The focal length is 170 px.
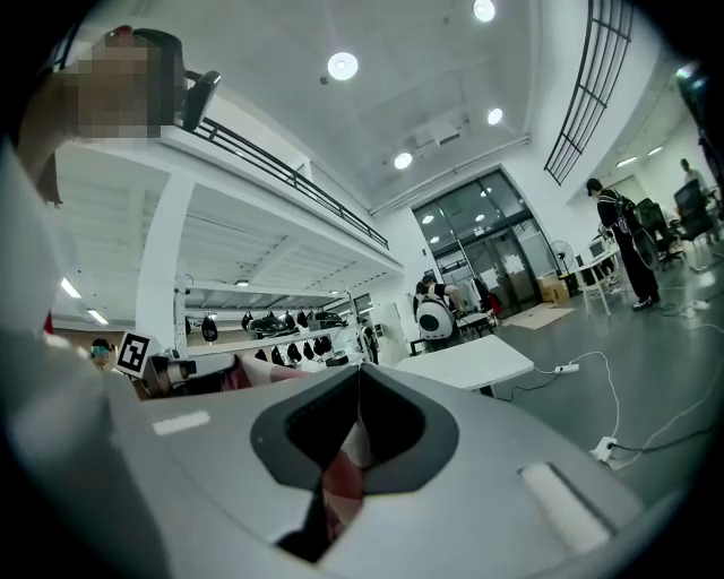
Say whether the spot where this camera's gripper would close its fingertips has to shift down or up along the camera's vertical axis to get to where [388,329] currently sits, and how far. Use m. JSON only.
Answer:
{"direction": "down", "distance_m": 1.328}

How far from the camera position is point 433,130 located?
10.864ft

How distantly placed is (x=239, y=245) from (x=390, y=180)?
511.2 centimetres

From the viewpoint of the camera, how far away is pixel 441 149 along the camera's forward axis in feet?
13.386

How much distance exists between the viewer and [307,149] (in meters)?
3.120

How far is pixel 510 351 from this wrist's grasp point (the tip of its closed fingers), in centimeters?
92.0

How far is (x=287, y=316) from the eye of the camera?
205.5cm

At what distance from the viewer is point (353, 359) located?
1929 mm

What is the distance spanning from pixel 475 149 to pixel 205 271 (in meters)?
7.674

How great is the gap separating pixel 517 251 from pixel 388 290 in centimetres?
414.2

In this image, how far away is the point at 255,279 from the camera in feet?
9.142

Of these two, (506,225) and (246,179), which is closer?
(246,179)

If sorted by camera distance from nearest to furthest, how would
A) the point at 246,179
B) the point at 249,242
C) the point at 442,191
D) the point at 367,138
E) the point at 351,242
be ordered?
the point at 246,179 < the point at 249,242 < the point at 351,242 < the point at 367,138 < the point at 442,191

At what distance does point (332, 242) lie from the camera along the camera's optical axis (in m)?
2.504

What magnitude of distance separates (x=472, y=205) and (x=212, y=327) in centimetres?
663.2

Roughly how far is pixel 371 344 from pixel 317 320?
306.7cm

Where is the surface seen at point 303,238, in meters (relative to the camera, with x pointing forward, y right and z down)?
(2.183, -0.785, -0.595)

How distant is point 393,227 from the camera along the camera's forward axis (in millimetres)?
5661

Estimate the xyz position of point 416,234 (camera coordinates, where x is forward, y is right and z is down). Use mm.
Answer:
(5223, 1736, -1530)

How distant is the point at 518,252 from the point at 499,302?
1.652 metres

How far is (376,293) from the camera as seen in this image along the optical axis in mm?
5742

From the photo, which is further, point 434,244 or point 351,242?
point 434,244

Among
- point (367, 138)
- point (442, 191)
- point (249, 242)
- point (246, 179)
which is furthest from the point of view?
point (442, 191)

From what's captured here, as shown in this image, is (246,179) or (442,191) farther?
(442,191)

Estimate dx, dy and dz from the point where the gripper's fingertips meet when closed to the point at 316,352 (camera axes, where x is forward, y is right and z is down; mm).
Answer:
(2094, -626, 903)

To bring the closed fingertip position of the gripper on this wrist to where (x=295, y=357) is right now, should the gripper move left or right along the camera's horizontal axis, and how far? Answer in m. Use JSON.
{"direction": "left", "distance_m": 0.799}

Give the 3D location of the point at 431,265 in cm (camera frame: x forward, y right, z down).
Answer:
(491.1, 207.2, -52.0)
